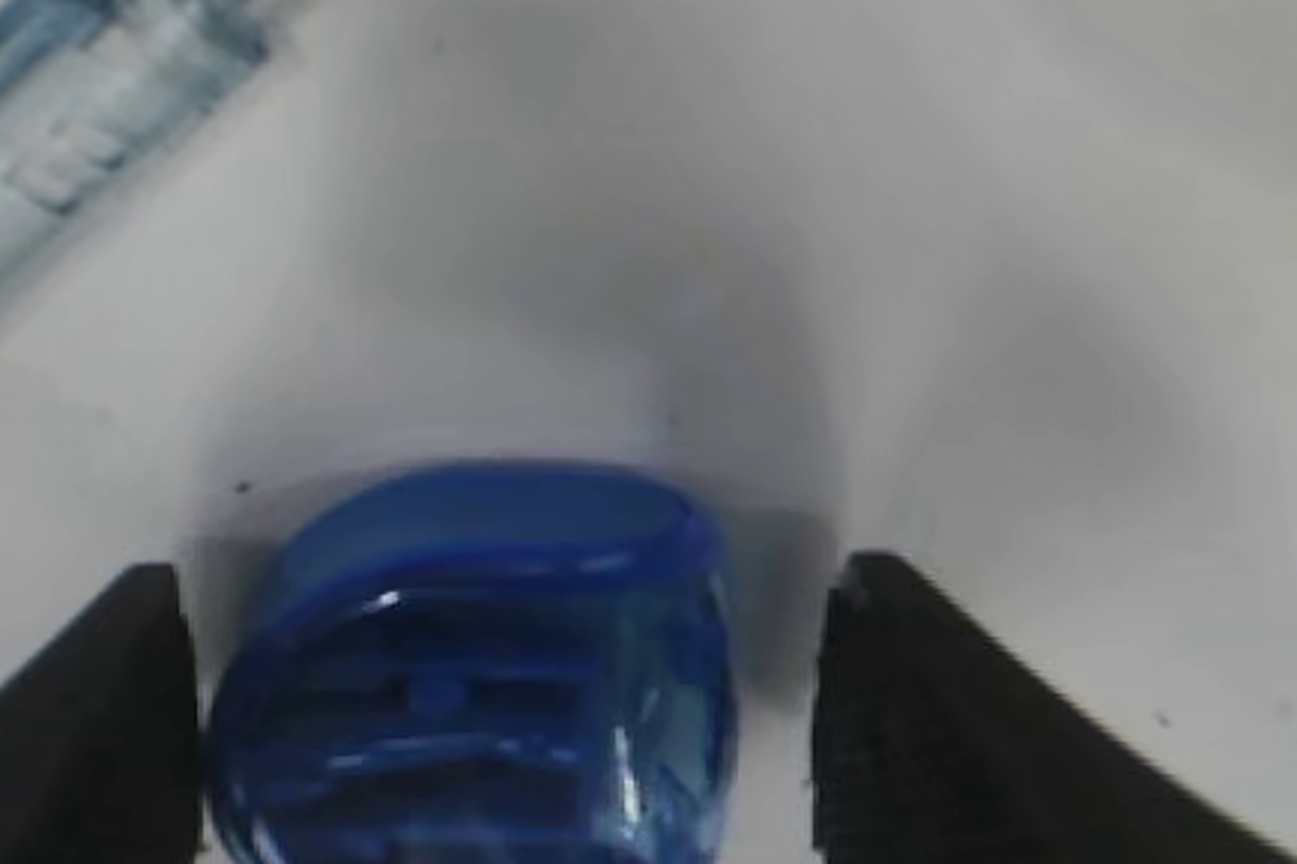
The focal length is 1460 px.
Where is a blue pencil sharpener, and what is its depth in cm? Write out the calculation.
Location: (476, 736)
Endpoints: (213, 717), (736, 717)
Apparent span = 736 - 213 = 523 px
Actual span ~ 4.0 cm
Depth = focal length * actual span / apparent span = 1460 * 4.0 / 523 = 11.2 cm
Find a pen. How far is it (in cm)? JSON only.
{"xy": [97, 67], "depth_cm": 10.7}
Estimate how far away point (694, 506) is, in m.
0.117
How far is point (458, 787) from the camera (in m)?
0.112
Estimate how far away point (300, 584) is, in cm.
10.9
